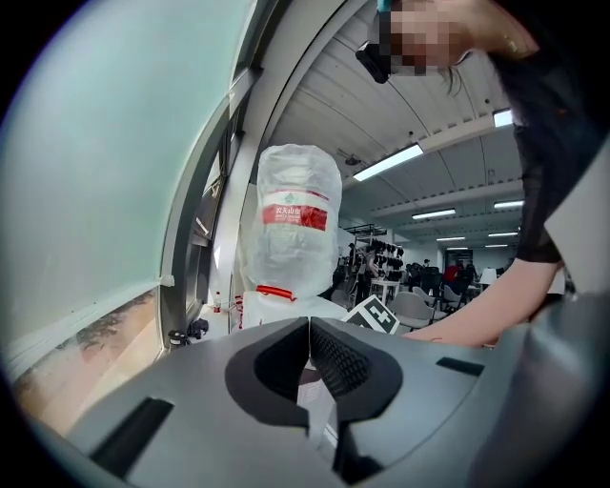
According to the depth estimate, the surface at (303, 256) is 36 cm from the camera.
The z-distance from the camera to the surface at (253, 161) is 167 cm.
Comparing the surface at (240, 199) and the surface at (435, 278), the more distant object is the surface at (435, 278).
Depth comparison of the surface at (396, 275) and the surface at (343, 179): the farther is the surface at (396, 275).
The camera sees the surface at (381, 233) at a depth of 445 cm.
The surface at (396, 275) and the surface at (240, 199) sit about 428 cm from each other.
